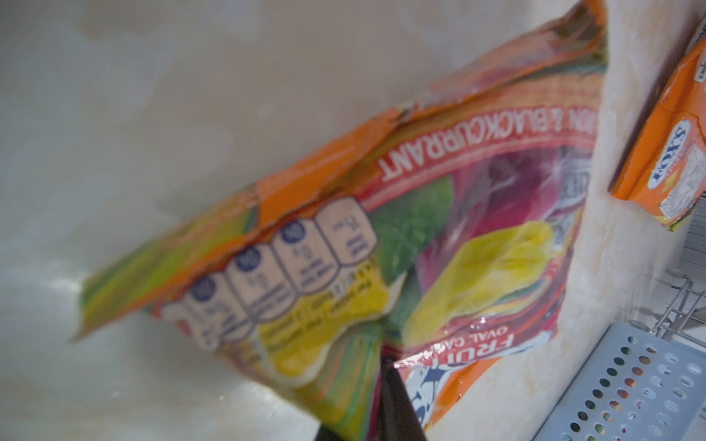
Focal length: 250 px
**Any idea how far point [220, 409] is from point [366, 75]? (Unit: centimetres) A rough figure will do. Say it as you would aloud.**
Ten centimetres.

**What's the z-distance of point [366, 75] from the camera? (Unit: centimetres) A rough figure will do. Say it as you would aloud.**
Seven centimetres.

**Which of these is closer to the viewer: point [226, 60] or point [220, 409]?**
Point [226, 60].

